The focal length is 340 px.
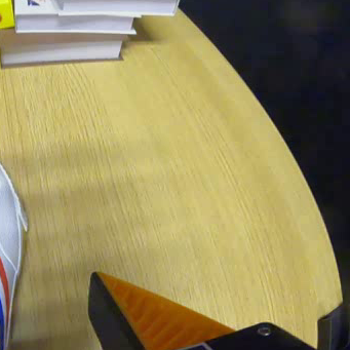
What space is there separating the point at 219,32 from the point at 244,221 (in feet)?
2.042

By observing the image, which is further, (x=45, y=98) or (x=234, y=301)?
(x=45, y=98)

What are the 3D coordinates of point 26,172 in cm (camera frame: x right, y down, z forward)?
(-13.1, -0.1, 27.7)

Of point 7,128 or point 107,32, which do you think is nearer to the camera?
point 7,128

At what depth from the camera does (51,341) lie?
20.7cm

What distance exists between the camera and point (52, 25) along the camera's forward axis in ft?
1.084

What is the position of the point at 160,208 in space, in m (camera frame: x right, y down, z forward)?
(-0.012, 0.034, 0.306)

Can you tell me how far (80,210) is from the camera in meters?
0.275

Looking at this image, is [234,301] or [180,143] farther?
[180,143]

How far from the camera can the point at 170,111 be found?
1.281 ft

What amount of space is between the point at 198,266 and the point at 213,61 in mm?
350

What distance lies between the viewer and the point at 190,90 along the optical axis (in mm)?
428

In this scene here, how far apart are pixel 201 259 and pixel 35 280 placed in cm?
14.1

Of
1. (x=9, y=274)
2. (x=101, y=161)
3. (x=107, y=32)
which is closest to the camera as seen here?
(x=9, y=274)

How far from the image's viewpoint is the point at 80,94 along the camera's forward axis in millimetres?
359

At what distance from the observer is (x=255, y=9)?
0.664 meters

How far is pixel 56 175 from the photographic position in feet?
0.944

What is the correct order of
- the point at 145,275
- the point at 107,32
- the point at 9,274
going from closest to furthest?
the point at 9,274 < the point at 145,275 < the point at 107,32

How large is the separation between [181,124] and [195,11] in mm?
531

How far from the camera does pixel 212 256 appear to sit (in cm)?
29.6

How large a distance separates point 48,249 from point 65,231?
0.074 ft

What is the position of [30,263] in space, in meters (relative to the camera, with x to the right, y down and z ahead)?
(-0.104, 0.080, 0.234)

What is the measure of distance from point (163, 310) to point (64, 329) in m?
0.133
